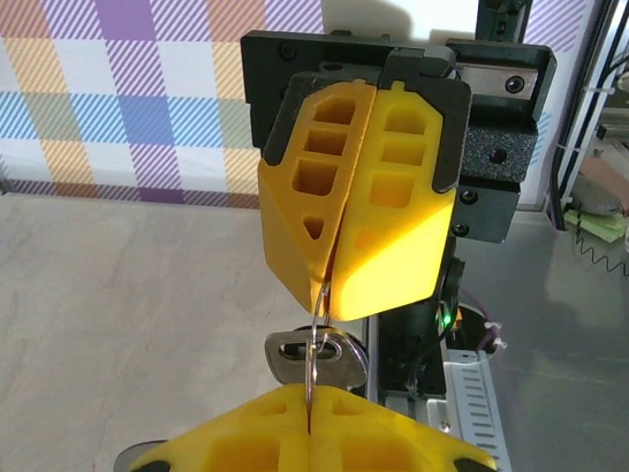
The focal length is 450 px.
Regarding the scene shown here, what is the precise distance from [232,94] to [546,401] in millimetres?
616

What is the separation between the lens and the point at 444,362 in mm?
506

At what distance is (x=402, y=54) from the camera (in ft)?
0.45

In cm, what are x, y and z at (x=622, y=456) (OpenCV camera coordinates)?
(28.5, 20.4, 41.7)

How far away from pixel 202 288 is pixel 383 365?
0.26 metres

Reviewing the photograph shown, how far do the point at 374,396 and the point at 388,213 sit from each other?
1.310 ft

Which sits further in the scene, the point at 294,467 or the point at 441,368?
the point at 441,368

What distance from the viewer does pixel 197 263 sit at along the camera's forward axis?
2.119 ft

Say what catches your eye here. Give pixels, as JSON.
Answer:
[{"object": "key", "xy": [340, 359]}]

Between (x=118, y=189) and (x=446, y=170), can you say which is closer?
(x=446, y=170)

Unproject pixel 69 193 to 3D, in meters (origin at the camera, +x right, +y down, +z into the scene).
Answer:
(-0.488, -0.084, 0.887)

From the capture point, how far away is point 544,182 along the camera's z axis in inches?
29.65

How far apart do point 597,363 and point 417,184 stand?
51.5 cm

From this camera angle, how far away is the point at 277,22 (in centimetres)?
66.9

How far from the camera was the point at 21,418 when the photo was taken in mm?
438

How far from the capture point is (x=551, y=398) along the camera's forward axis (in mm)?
467

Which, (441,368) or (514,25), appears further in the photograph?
(441,368)

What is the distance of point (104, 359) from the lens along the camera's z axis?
1.640 ft
